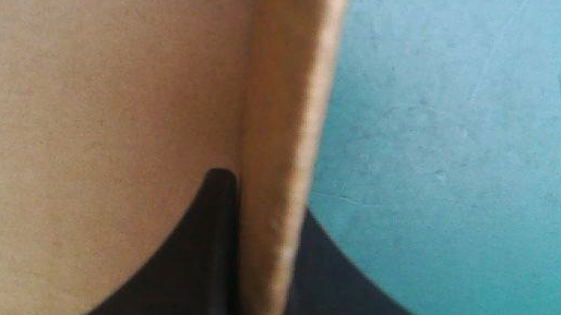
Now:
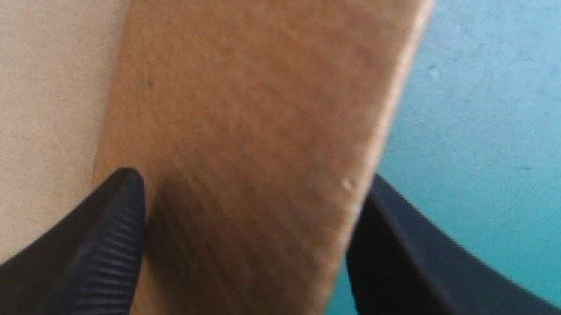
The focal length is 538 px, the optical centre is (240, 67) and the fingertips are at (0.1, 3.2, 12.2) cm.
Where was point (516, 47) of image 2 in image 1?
[524, 155]
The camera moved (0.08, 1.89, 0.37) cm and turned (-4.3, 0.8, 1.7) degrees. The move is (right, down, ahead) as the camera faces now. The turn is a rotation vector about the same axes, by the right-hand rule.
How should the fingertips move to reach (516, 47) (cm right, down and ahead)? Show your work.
Same point in image 1: (524, 155)
Lens distortion: small
Without the rotation = (524, 155) rotated by (4.3, -0.8, -1.7) degrees = (514, 105)
Shift in y = 105 - 47 = 58 px
Pixels from centre = 105 - 67 = 38 px
Depth = (focal length * move down - pixels from centre * move ahead) / shift = (538 * 1.89 - 38 * 0.37) / 58 = (1016.82 - 14.06) / 58 = 1002.76 / 58 = 17.3 cm
Right of the camera = (x - centre x) * depth / focal length = (516 - 240) * 17.3 / 538 = 8.9 cm
Down from the camera = (y - centre y) * depth / focal length = (47 - 67) * 17.3 / 538 = -0.6 cm
From the fingertips = (right, down, depth) - fingertips = (8.9, -0.6, 17.3) - (0.1, 3.2, 12.2) = (8.8, -3.8, 5.1) cm
If I closed now, would that point be between the fingertips? no
